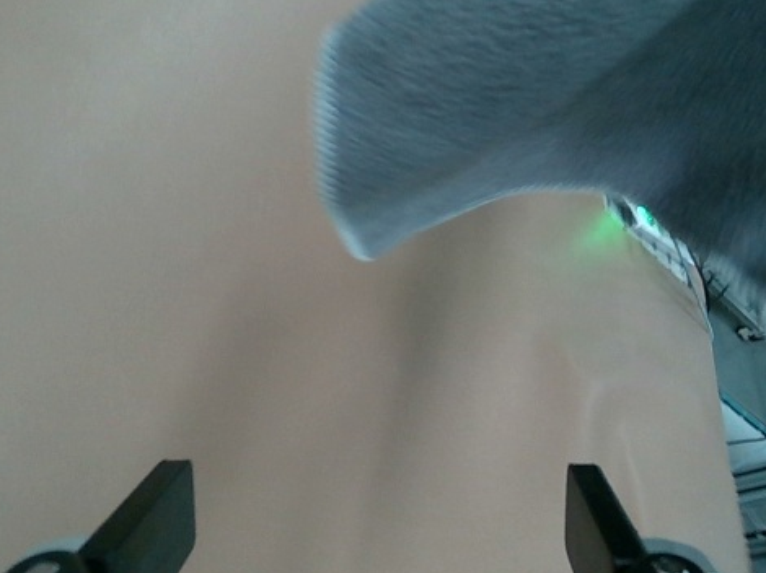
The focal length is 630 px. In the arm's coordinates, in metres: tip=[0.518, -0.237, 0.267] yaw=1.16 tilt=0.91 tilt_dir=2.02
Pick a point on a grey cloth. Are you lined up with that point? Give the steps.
Grey cloth: at (695, 31)
Spot straight below the gripper: (89, 557)
Offset right in the picture ≈ 0.033 m
Offset up in the picture ≈ 0.105 m
Picture right, in the arm's axes = (cos(yaw), sin(yaw)) = (cos(1.16), sin(1.16)) = (0.399, 0.917)
Picture up, in the arm's axes = (-sin(yaw), cos(yaw)) = (-0.917, 0.399)
Move = offset right × picture right + offset up × picture up = 0.033 × (0.399, 0.917) + 0.105 × (-0.917, 0.399) = (-0.083, 0.072) m
Goal = tip + move = (0.518, -0.237) + (-0.083, 0.072) = (0.435, -0.165) m
Length of the move = √((-0.083)² + 0.072²) = 0.110 m
Lined up (within 0.02 m)? 0.110 ≥ 0.02, so no
